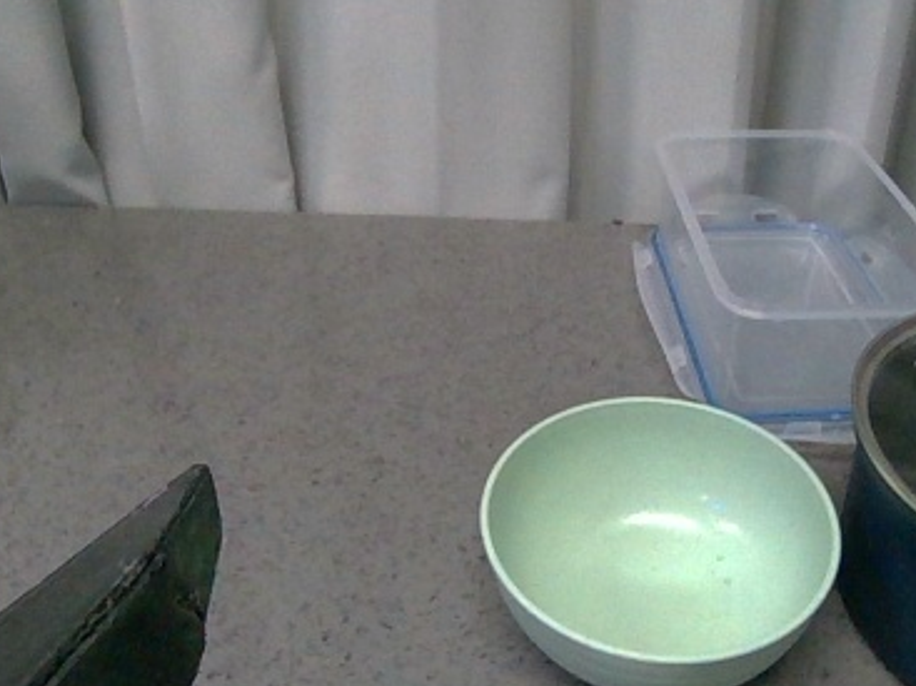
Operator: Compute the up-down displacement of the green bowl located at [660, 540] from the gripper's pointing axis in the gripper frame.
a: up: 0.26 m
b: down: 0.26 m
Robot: b
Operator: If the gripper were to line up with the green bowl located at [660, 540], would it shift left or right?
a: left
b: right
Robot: b
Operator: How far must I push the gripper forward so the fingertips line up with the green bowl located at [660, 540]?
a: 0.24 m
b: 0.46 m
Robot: a
